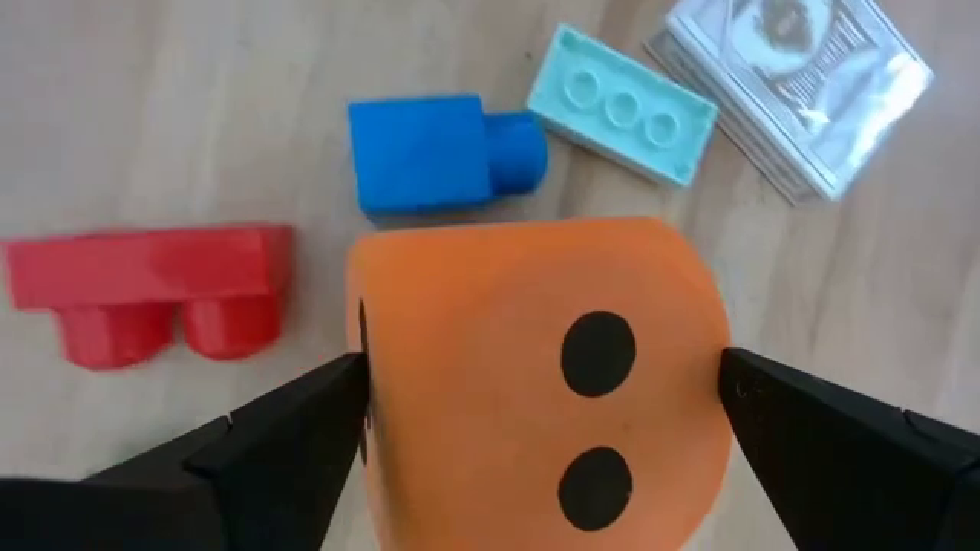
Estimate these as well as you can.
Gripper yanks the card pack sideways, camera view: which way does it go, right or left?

Left.

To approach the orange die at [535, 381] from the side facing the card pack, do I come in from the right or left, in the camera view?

Right.

